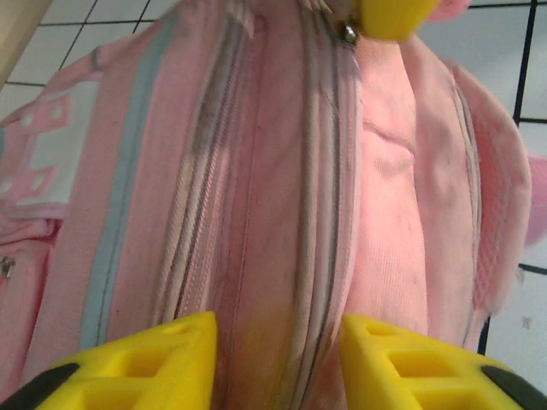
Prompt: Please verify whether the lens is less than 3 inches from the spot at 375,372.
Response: yep

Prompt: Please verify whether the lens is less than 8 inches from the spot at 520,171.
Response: yep

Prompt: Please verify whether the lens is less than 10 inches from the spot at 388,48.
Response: yep

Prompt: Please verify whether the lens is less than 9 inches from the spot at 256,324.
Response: yep

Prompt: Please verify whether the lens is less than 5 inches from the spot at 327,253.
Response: yep

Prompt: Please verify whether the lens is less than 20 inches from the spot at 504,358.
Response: yep

